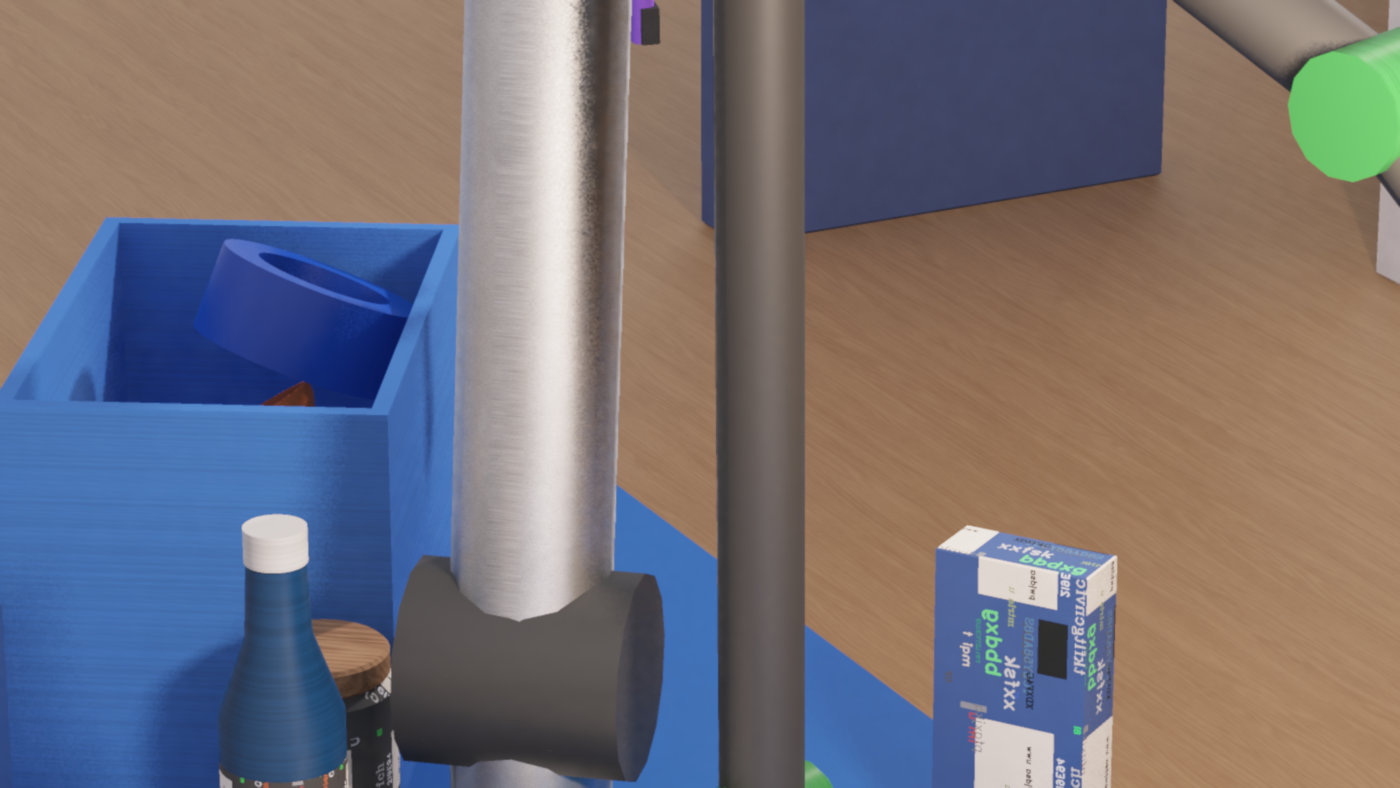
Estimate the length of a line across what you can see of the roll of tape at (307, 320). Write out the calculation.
Real size ≈ 10.6 cm
Opposite edges: (209, 283), (393, 352)
Size in the image = √((393 − 209)² + (352 − 283)²) = 197 px
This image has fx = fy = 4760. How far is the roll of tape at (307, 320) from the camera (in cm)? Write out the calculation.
Distance = focal length × real size ÷ size in the image = 4760 × 10.6 ÷ 197 = 256.1 cm
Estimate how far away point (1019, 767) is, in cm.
235.0
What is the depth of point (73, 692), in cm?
243.1
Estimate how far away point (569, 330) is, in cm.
222.2
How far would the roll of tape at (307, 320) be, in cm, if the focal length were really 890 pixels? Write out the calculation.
Distance = focal length × real size ÷ size in the image = 890 × 10.6 ÷ 197 = 47.9 cm
